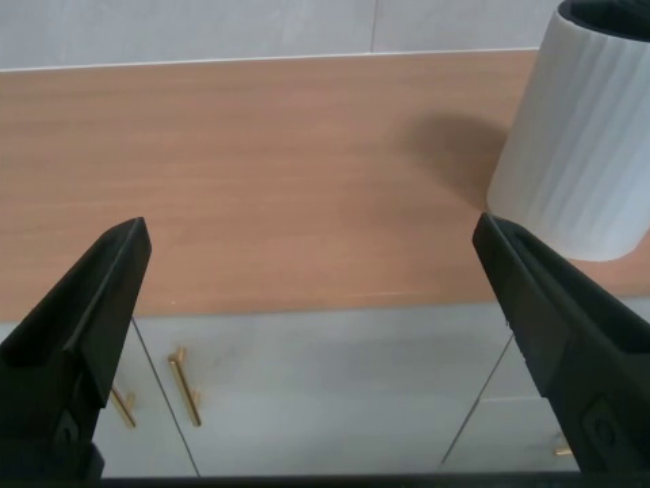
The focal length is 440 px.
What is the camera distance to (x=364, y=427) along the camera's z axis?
2.176 ft

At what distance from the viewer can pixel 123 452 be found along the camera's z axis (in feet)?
2.125

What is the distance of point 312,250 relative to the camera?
45.7 centimetres

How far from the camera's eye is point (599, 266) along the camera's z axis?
18.31 inches

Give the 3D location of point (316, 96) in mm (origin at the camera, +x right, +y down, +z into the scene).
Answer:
(-16, -241, 727)

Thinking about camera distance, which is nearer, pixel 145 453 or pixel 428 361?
pixel 428 361

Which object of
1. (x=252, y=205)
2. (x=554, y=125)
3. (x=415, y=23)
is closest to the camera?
(x=554, y=125)

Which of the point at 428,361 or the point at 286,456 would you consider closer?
the point at 428,361

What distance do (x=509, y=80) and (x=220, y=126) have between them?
51.6 centimetres

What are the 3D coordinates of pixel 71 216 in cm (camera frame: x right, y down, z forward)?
(-29.3, -3.2, 47.7)

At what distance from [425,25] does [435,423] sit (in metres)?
0.702

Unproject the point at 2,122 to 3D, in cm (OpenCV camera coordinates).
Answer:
(-50.4, -19.0, 63.3)

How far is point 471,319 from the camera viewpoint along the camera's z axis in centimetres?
46.2

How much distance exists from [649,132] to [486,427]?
511mm

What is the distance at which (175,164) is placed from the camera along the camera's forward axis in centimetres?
56.2

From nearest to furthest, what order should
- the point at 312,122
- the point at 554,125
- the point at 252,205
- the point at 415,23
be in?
1. the point at 554,125
2. the point at 252,205
3. the point at 312,122
4. the point at 415,23

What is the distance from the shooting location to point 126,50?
2.590 ft

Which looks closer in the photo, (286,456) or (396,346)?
(396,346)

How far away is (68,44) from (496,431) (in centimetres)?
101.1

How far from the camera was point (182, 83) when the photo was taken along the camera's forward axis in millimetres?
751

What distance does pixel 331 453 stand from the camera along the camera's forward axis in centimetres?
73.9

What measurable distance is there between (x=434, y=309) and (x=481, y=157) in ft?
0.881

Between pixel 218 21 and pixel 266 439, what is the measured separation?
724 millimetres
